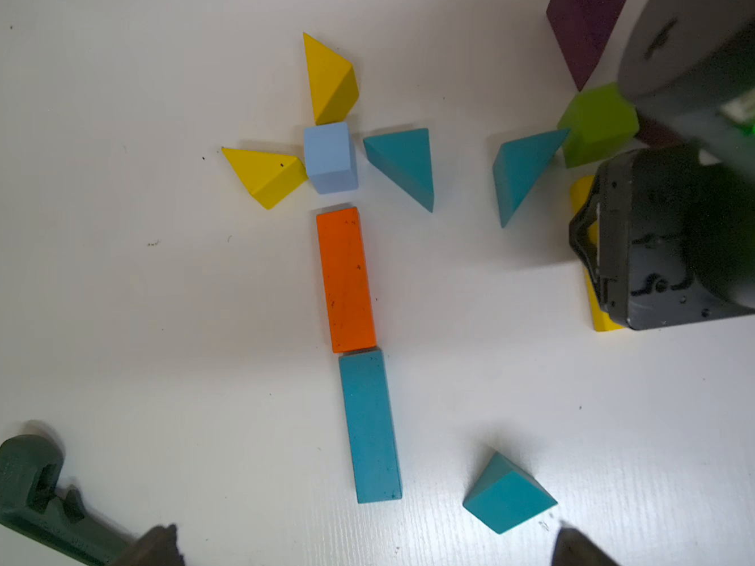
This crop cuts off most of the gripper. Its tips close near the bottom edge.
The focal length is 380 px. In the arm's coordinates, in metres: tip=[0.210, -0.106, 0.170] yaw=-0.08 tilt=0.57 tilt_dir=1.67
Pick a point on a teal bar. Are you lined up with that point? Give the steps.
Teal bar: pixel (369, 427)
Spot straight below the gripper: (391, 438)
Offset right in the picture ≈ -0.015 m
Offset up in the picture ≈ 0.007 m
Picture right, in the arm's axes = (cos(yaw), sin(yaw)) = (cos(-0.08), sin(-0.08)) = (0.997, -0.080)
Picture up, in the arm's axes = (-sin(yaw), cos(yaw)) = (0.080, 0.997)
Move = offset right · picture right + offset up · picture up = -0.015 · (0.997, -0.080) + 0.007 · (0.080, 0.997) = (-0.014, 0.008) m
Target = tip + move = (0.210, -0.106) + (-0.014, 0.008) = (0.196, -0.098) m
Distance to move = √((-0.014)² + 0.008²) = 0.016 m
Lined up (within 0.02 m)? 0.016 < 0.02, so yes
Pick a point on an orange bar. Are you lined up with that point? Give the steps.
Orange bar: pixel (346, 279)
Spot straight below the gripper: (391, 438)
Offset right in the picture ≈ -0.029 m
Offset up in the picture ≈ 0.098 m
Picture right, in the arm's axes = (cos(yaw), sin(yaw)) = (cos(-0.08), sin(-0.08)) = (0.997, -0.080)
Picture up, in the arm's axes = (-sin(yaw), cos(yaw)) = (0.080, 0.997)
Move = offset right · picture right + offset up · picture up = -0.029 · (0.997, -0.080) + 0.098 · (0.080, 0.997) = (-0.021, 0.100) m
Target = tip + move = (0.210, -0.106) + (-0.021, 0.100) = (0.189, -0.006) m
Distance to move = √((-0.021)² + 0.100²) = 0.102 m
Lined up (within 0.02 m)? 0.102 ≥ 0.02, so no
